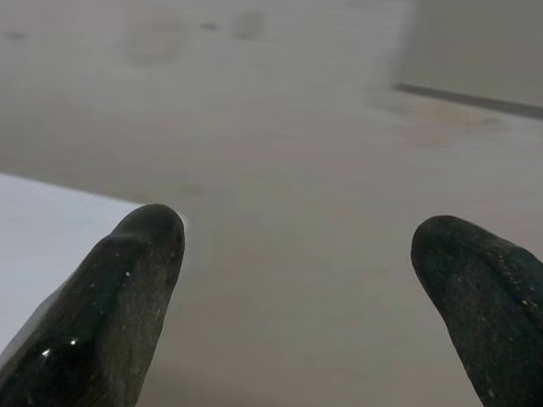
depth of the white worktop located at x=39, y=242 (m): 0.285
range to the point at x=436, y=103 (m): 0.345
extra camera distance the point at x=181, y=28 compared to the point at x=444, y=218 (m): 0.274
